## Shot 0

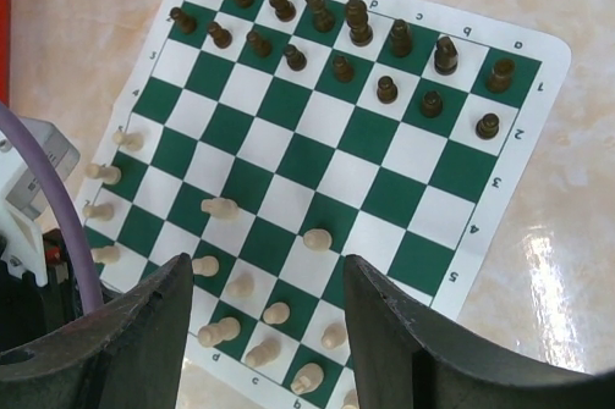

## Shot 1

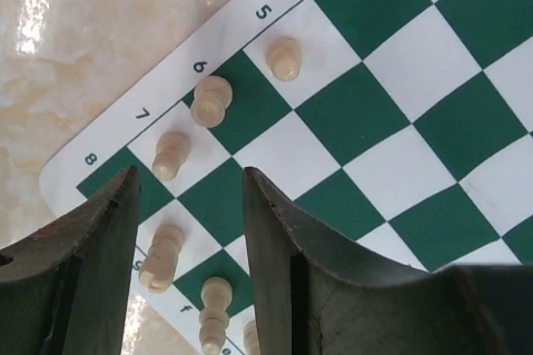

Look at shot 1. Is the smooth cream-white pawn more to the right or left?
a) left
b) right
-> a
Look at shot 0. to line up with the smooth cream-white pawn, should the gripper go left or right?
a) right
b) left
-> b
